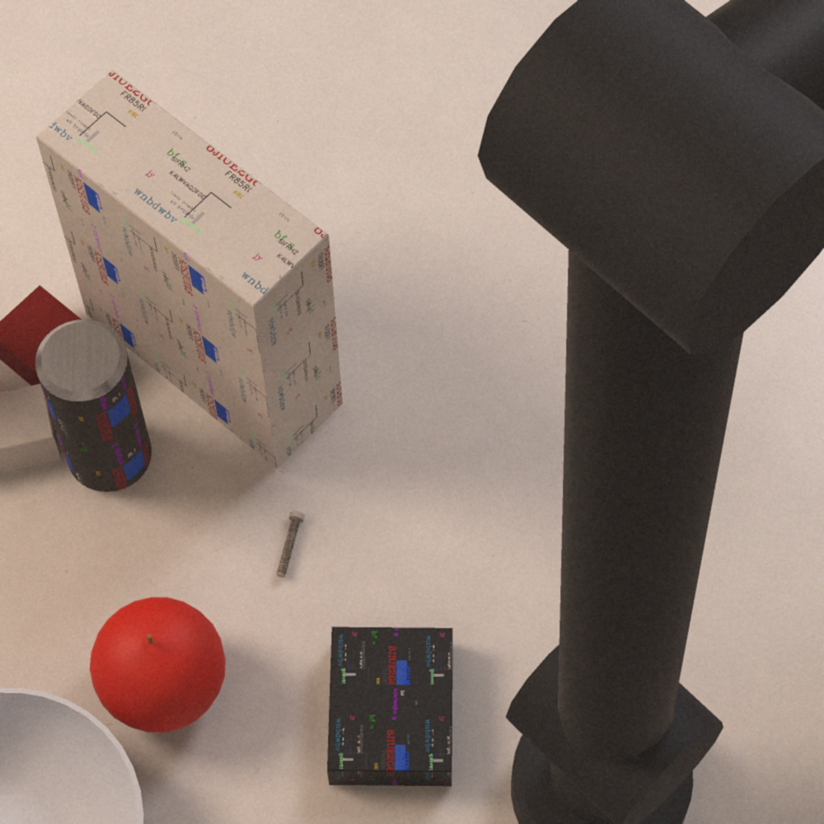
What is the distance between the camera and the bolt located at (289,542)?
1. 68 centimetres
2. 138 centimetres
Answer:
2
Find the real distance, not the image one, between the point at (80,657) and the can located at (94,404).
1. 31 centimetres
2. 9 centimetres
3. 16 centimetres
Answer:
3
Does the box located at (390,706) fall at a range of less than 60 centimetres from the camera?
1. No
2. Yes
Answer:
1
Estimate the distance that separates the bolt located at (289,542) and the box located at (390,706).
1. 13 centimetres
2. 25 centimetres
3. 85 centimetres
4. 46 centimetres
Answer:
1
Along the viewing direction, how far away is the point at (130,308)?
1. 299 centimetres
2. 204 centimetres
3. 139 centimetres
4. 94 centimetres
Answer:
3
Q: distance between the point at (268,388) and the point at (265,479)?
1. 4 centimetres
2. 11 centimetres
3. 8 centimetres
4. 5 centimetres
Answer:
2
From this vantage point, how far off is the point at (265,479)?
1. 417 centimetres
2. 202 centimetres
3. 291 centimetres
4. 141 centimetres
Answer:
4
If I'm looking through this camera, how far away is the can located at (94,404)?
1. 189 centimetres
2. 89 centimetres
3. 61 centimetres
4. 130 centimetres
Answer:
4
